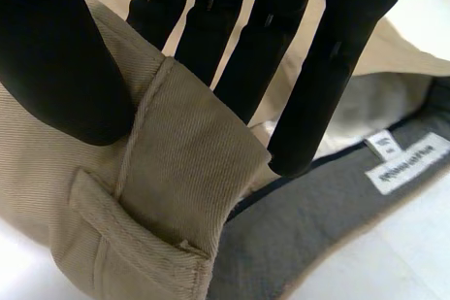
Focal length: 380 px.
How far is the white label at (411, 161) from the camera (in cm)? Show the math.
True span ≈ 1.9 cm
Edges: (404, 150), (419, 175)
Span in the image = √((419 − 404)² + (175 − 150)²) = 29 px
Depth = focal length × true span / span in the image = 380 × 1.9 / 29 = 24.9 cm
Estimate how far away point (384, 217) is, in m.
0.22
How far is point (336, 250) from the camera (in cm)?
19.9
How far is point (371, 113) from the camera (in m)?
0.27
